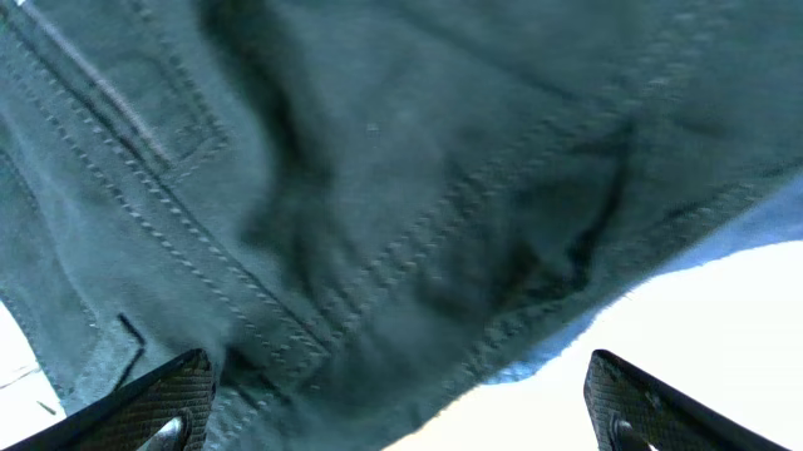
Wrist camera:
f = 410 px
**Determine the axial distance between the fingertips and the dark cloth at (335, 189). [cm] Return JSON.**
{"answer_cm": 3.3}

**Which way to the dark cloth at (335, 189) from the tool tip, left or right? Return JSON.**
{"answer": "left"}

